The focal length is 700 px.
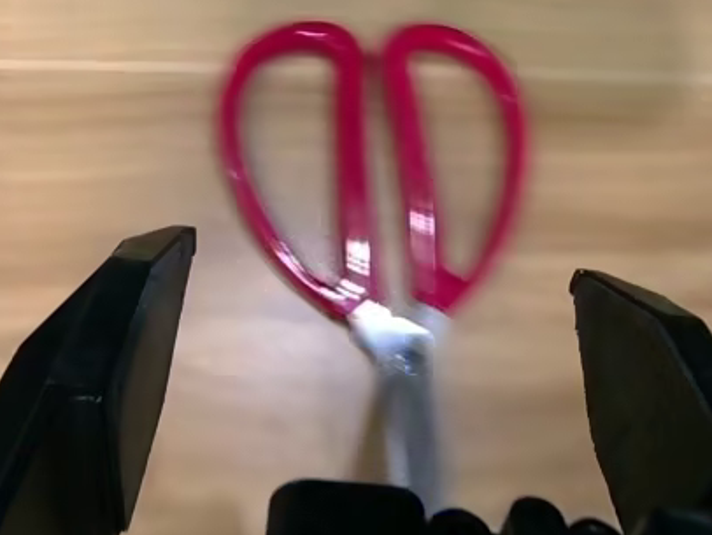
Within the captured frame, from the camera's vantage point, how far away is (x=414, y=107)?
0.635ft

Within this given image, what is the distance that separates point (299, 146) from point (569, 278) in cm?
8.5

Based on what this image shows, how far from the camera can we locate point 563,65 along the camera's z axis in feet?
0.696

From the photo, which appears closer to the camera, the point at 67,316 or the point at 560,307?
the point at 67,316

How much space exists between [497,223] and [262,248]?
66 mm

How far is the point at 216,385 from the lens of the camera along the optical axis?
171mm

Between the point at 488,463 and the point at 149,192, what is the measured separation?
11.3 cm

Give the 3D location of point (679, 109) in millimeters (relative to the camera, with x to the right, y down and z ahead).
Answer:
(102, -50, 215)

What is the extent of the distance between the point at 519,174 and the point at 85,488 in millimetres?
150

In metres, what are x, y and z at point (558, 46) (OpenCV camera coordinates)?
(0.063, -0.069, 0.213)

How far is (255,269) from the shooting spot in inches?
7.08

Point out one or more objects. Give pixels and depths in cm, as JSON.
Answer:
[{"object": "red-handled scissors", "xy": [351, 192], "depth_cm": 18.4}]

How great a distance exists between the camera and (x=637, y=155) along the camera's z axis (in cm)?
20.9

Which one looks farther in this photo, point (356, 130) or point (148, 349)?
point (356, 130)

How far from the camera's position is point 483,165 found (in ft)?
0.652

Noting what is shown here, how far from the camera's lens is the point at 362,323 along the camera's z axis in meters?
0.180

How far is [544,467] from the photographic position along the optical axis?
7.15 inches

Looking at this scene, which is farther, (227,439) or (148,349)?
(227,439)
